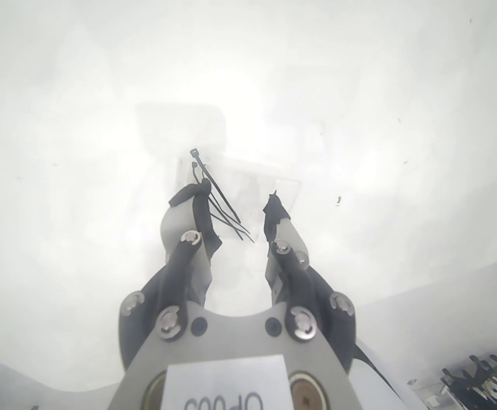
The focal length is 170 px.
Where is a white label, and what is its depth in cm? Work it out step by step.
Location: (249, 383)
Opposite edges: (165, 382), (288, 382)
Apparent size = 288 - 165 = 123 px
Actual size ≈ 3.4 cm
Depth = focal length * actual size / apparent size = 170 * 3.4 / 123 = 4.7 cm
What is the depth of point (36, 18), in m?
0.113
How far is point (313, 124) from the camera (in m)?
0.158
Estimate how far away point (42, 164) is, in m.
0.145
